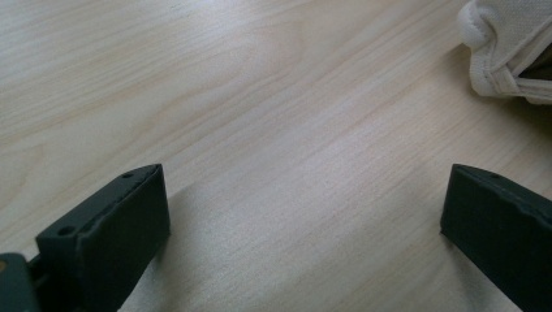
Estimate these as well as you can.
Query: Quick sanity check: the spot at pixel <531, 16> more than 1.9 in out from the camera? Answer in JSON.
Result: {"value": true}
Query: Between the spot at pixel <423, 37> and the spot at pixel <409, 129>, which is nearer the lens? Answer in JSON.
Result: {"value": "spot at pixel <409, 129>"}
Query: Which has the larger distance to the camera, the spot at pixel <179, 129> or the spot at pixel <486, 269>? Answer in JSON.
Result: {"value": "spot at pixel <179, 129>"}
Query: Need depth of the spot at pixel <214, 87> from the camera. Answer in inches. No need to be exact. Answer in JSON.
Result: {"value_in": 5}
Query: distance from camera to the spot at pixel <430, 232> (inches)? No need to be exact. Answer in JSON.
Result: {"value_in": 4}
Query: What is the direct line distance between the spot at pixel <531, 16> and the spot at pixel <214, 87> (inches)? No need to be exact. Answer in JSON.
Result: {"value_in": 5}
